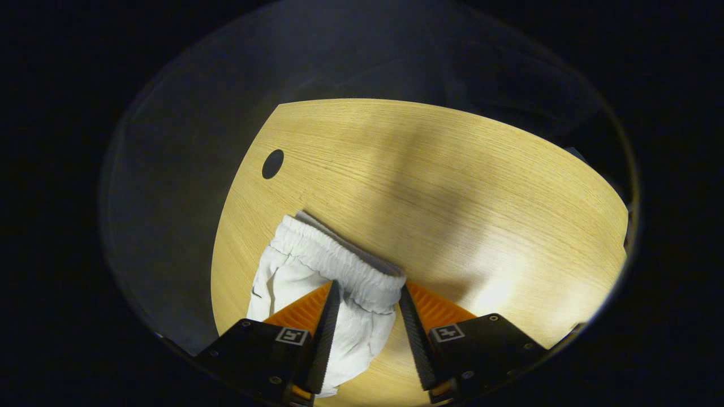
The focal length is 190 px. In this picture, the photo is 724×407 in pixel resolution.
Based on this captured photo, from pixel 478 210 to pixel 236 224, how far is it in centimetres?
37.1

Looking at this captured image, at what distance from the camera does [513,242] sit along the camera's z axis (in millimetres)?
107

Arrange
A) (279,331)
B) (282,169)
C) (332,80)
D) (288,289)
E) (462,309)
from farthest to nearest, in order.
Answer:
1. (332,80)
2. (282,169)
3. (288,289)
4. (462,309)
5. (279,331)

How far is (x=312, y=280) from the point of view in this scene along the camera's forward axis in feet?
0.517

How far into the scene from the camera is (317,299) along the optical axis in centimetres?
11.0

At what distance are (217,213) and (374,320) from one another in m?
0.407

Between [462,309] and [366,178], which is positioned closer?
[462,309]

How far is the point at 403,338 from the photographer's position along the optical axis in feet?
0.410

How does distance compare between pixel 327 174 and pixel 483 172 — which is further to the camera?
pixel 327 174

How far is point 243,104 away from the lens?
24.6cm

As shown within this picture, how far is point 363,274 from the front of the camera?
0.452 feet

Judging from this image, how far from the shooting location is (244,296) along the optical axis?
0.772 ft

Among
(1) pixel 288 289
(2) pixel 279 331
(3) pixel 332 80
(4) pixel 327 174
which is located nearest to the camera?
(2) pixel 279 331

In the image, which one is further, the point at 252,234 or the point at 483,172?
the point at 252,234

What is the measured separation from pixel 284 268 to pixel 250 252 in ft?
0.382

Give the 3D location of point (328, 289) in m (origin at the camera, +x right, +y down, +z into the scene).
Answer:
(-0.027, 0.073, 0.127)

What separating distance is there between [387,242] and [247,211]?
0.825 ft

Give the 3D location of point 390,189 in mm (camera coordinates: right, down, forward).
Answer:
(25, -19, 166)

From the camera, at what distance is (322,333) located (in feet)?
0.241

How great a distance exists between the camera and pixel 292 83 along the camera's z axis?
0.981 ft

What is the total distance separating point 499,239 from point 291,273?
7.92 inches

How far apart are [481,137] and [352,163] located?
0.141 meters

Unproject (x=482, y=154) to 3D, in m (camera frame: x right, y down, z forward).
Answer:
(0.110, -0.056, 0.134)
